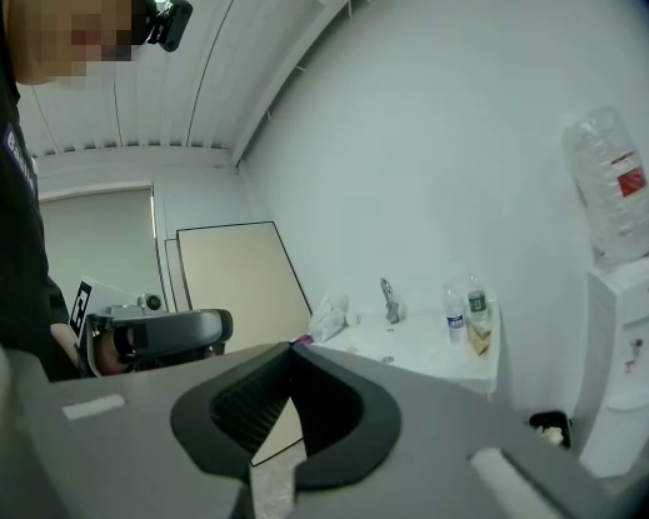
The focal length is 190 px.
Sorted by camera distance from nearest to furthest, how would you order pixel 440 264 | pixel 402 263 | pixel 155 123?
pixel 440 264
pixel 402 263
pixel 155 123

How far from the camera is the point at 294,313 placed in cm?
156.0

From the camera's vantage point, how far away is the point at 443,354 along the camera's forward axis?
0.586m

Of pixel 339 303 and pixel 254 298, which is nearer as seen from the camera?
pixel 339 303

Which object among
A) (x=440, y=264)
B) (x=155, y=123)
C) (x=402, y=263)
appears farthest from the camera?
(x=155, y=123)

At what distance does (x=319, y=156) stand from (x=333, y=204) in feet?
1.225

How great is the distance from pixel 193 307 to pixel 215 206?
1132 millimetres

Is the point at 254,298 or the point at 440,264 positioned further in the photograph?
the point at 254,298

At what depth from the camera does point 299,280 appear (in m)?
1.681

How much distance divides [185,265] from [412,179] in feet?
5.141

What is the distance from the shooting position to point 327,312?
1.197 metres

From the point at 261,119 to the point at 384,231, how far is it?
64.03 inches

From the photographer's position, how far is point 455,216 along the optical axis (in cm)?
77.9

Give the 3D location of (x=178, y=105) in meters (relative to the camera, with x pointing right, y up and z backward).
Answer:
(-1.284, 1.412, -1.097)

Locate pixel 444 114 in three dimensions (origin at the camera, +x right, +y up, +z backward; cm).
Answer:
(58.3, 66.0, -68.6)

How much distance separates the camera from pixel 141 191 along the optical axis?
4.575ft

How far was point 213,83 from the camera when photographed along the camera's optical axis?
41.92 inches

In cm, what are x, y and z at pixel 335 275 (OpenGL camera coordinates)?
(8.2, -11.7, -136.4)

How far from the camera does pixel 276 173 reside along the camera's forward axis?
162.5cm

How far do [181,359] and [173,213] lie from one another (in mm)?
2012

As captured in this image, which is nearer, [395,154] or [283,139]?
[395,154]

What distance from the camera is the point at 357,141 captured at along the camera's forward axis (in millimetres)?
1033

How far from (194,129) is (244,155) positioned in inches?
26.74
